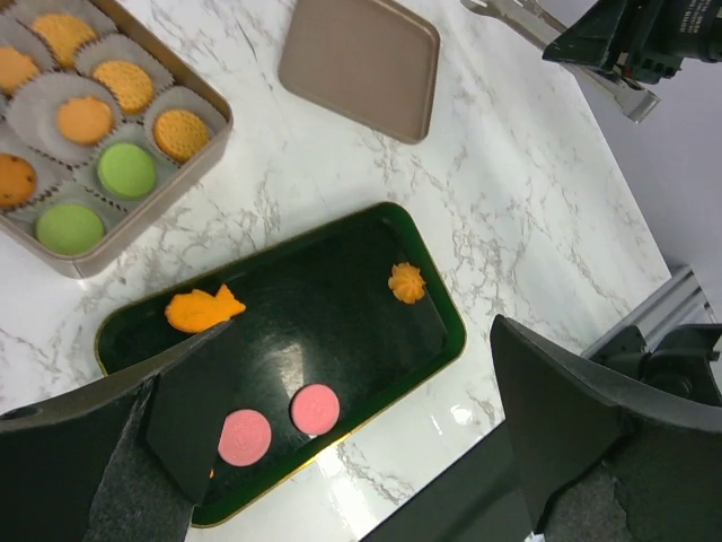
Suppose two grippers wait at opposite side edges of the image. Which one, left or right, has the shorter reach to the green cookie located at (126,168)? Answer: left
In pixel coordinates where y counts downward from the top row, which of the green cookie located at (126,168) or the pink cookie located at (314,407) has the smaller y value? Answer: the green cookie
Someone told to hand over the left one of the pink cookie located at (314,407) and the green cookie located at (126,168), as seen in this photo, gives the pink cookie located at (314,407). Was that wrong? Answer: yes
